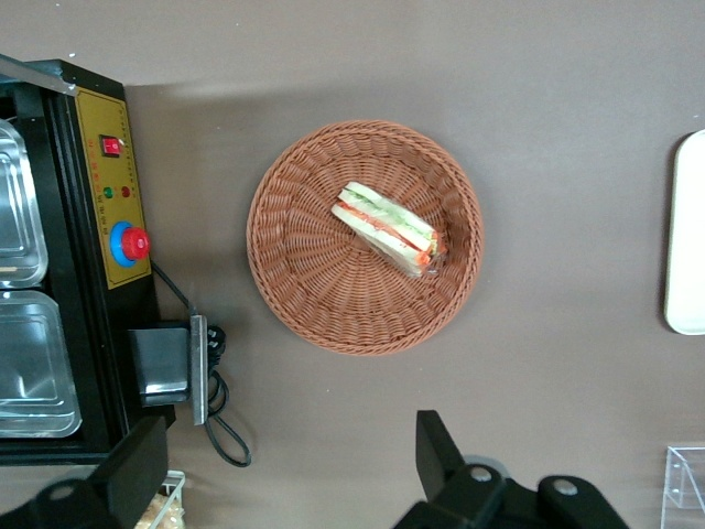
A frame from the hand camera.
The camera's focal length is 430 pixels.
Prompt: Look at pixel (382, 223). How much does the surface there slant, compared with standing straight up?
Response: 48°

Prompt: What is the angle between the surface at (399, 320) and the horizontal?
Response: 51°

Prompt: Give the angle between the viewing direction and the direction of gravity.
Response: 11°

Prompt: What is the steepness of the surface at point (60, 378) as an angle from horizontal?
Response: 7°

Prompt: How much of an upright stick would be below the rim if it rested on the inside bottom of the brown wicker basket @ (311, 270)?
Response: 4.6 centimeters

